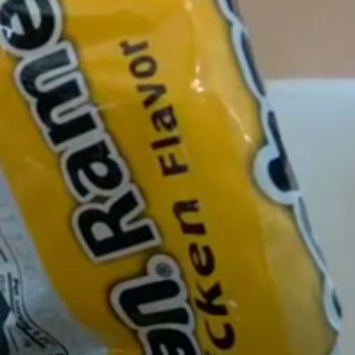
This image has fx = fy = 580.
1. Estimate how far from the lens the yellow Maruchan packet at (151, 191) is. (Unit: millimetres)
66 millimetres.
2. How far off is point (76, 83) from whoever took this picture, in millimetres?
67 millimetres.
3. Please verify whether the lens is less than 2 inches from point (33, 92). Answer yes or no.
No.
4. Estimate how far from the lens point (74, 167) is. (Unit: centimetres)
6.8 centimetres.
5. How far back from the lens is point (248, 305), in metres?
0.064 metres.
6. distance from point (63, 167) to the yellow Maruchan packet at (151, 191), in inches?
0.4 inches.
